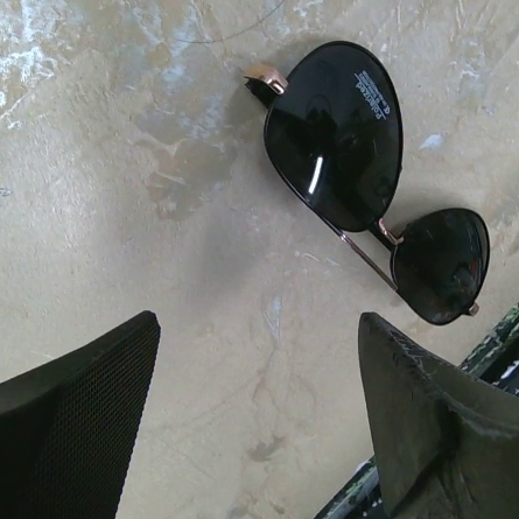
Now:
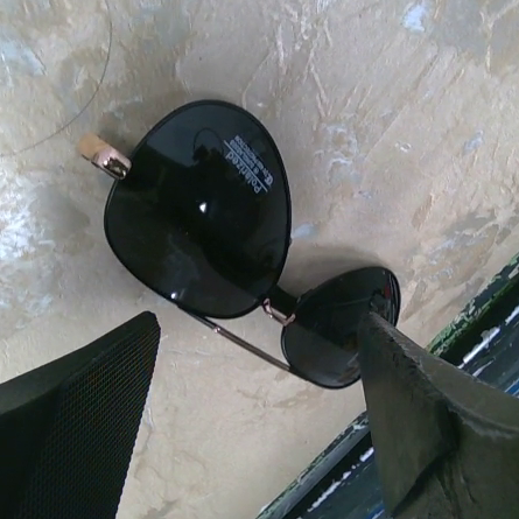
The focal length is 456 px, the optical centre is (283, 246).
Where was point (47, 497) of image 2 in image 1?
on the gripper
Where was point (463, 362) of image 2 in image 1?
out of view
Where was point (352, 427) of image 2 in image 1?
hidden
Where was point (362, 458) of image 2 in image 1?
hidden
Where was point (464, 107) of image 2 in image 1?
out of view
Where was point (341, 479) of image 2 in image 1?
hidden
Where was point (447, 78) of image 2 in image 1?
out of view
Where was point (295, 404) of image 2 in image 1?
hidden
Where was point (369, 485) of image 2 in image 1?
hidden
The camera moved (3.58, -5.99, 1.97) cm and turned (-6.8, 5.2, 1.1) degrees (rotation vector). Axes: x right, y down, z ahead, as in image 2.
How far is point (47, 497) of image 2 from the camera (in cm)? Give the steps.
Match in image 1: it moves with the camera, so can't triangulate
Estimated depth ≈ 7.7 cm
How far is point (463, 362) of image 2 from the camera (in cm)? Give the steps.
Match in image 1: out of view, so can't triangulate
Estimated depth ≈ 24.9 cm
